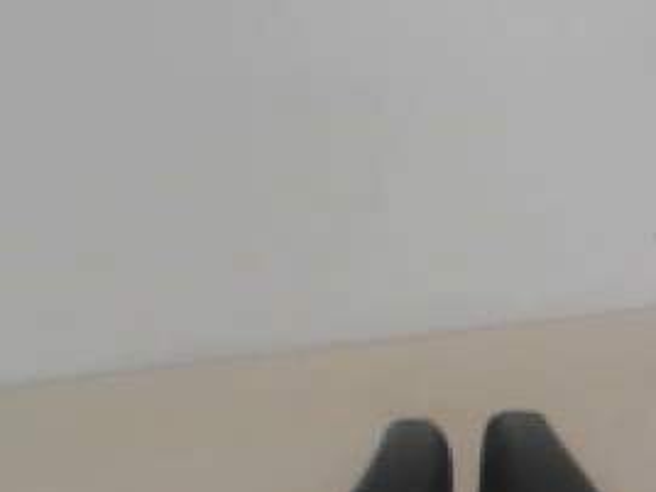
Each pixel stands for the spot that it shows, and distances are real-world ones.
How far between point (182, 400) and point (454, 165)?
0.662 ft

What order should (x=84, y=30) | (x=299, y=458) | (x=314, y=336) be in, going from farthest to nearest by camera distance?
(x=314, y=336)
(x=84, y=30)
(x=299, y=458)

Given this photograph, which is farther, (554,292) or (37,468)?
(554,292)

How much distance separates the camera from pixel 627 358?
64.3 centimetres

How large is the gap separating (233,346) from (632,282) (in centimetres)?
24.1

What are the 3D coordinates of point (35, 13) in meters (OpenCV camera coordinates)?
(-0.155, -0.125, 0.669)

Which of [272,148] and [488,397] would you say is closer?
[488,397]

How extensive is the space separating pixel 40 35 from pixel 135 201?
10.4 centimetres

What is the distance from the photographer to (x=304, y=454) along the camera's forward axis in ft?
1.987

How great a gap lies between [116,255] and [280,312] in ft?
0.326

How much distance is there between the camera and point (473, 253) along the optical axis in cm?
69.3

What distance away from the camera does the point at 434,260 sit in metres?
0.698

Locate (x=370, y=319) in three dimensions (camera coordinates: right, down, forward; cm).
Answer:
(2.6, 4.4, 71.6)

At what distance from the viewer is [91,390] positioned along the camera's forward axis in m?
0.724

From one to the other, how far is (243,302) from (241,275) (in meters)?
0.017

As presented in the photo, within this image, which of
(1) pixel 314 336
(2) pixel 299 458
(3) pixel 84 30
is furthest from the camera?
(1) pixel 314 336

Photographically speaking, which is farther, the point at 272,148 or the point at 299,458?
the point at 272,148

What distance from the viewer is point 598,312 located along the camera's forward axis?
2.296ft

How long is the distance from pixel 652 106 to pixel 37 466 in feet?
1.240

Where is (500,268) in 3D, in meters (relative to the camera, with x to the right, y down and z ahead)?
(0.100, 0.013, 0.696)

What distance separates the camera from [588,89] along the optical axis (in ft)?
2.132

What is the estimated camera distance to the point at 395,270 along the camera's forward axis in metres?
0.703

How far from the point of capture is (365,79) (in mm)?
662
